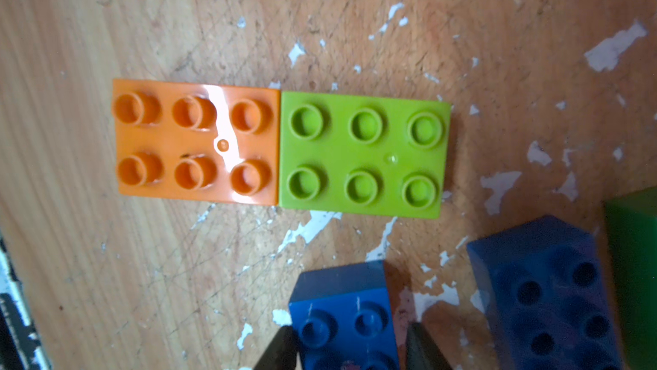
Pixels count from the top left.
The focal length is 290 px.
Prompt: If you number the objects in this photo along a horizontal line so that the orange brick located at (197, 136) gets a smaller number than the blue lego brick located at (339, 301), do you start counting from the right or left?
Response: Left

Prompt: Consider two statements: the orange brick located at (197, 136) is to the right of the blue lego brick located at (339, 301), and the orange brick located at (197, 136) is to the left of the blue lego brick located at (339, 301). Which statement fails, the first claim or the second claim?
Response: The first claim

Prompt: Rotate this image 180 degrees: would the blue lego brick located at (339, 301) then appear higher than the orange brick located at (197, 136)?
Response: Yes

